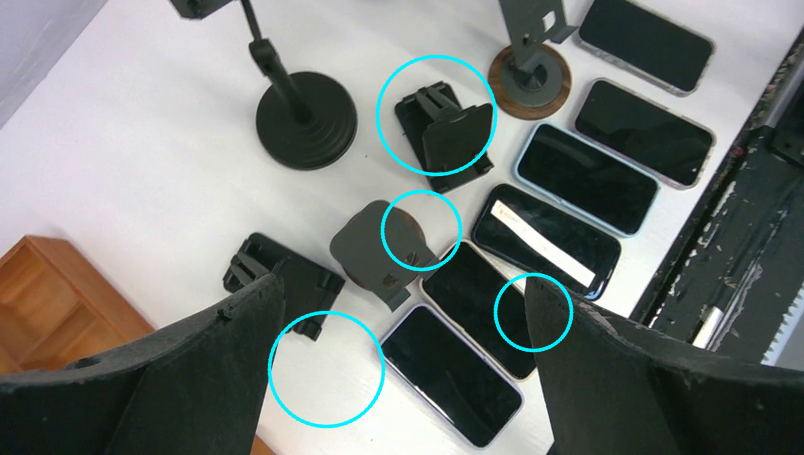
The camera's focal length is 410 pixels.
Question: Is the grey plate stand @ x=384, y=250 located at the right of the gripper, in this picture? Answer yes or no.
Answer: no

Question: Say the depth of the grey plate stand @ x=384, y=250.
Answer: Relative to the camera, the grey plate stand @ x=384, y=250 sits at a depth of 37.2 centimeters.

